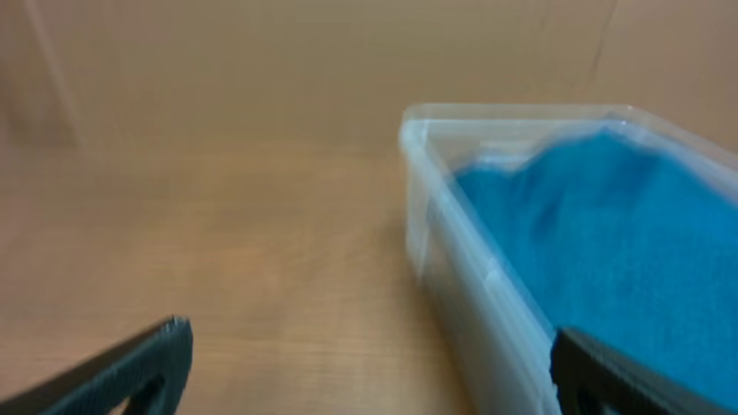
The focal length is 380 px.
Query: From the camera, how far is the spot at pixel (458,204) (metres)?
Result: Estimated at 0.284 metres.
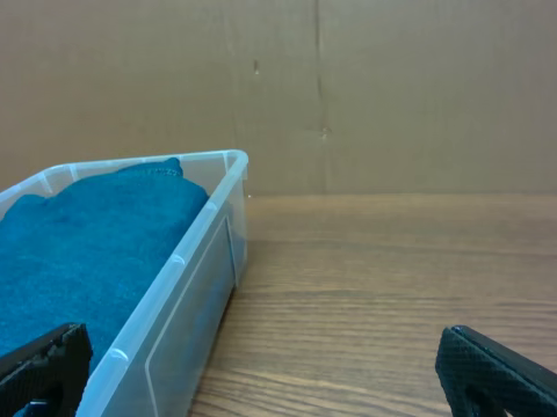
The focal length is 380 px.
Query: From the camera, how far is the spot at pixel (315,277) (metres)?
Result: Estimated at 0.436 metres.
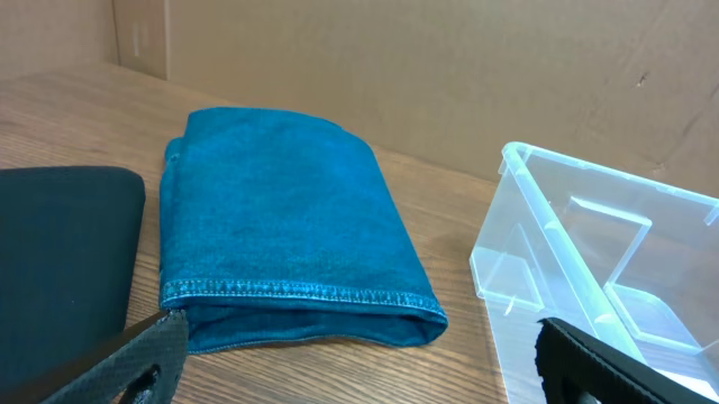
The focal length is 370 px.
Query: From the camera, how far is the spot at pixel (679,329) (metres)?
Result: Estimated at 0.397 metres.
